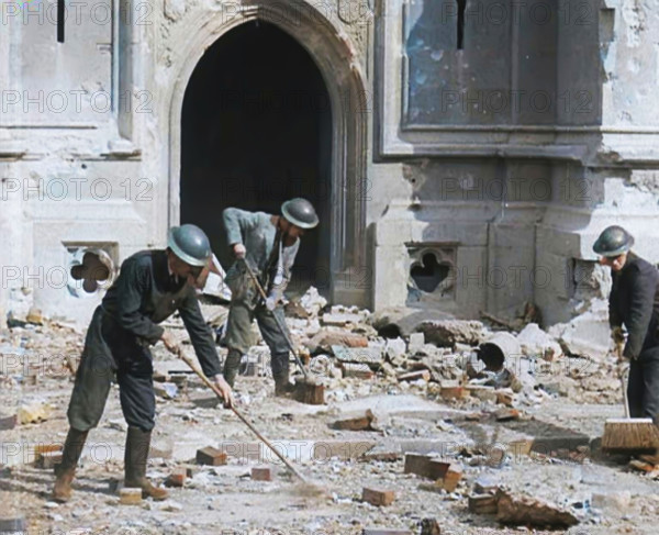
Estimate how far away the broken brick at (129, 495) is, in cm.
916.4
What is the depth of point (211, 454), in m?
10.168
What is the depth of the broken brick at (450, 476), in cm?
970.3
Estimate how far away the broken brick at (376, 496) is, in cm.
930.5
